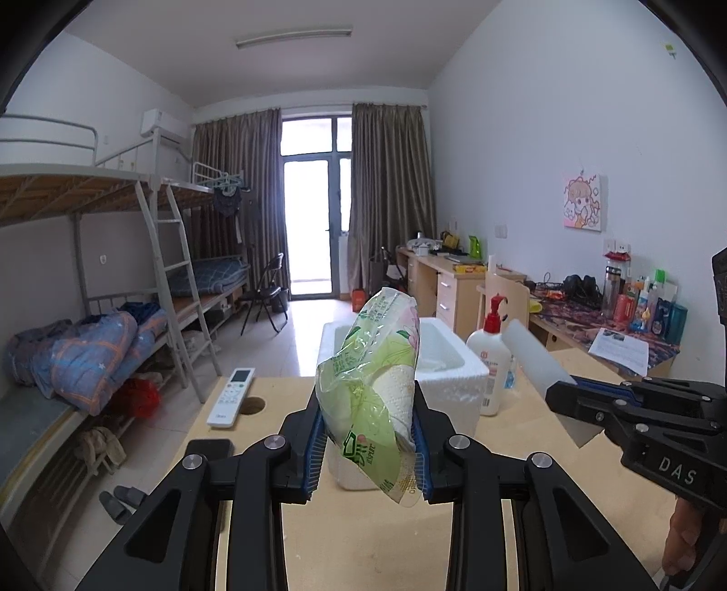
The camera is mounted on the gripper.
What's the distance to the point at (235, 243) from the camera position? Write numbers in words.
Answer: Three hundred thirty-five centimetres
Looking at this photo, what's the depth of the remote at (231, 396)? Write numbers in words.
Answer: Forty-five centimetres
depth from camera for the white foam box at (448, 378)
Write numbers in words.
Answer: Twenty-five centimetres
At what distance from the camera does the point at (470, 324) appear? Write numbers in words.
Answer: One hundred seventy-eight centimetres
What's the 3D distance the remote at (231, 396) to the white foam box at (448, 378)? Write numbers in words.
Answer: Thirty-nine centimetres
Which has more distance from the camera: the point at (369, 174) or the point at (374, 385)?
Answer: The point at (369, 174)
